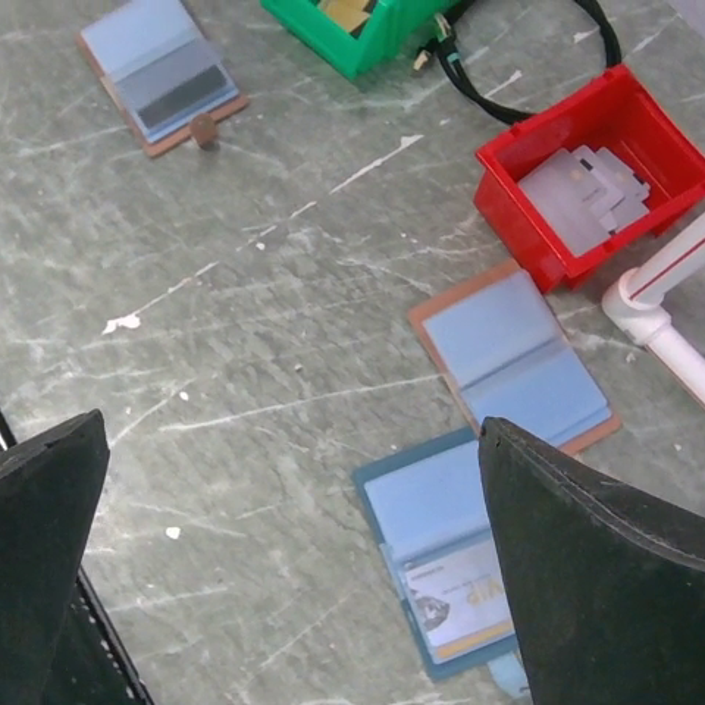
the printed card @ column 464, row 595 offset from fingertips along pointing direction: 79 mm.
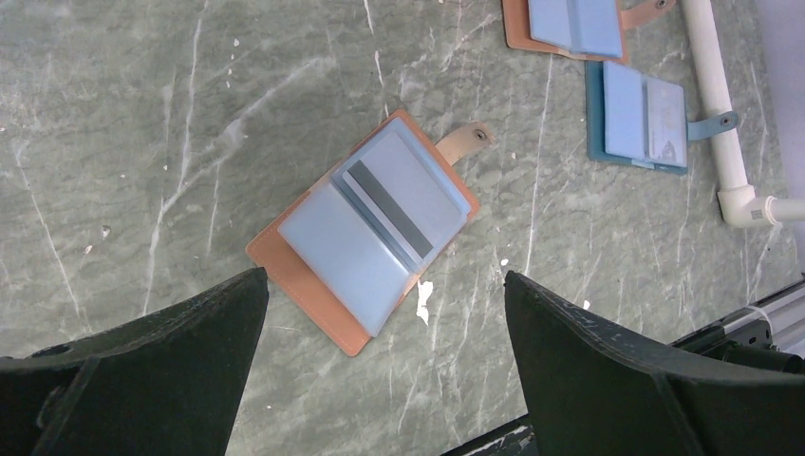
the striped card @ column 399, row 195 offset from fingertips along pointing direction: 129 mm.
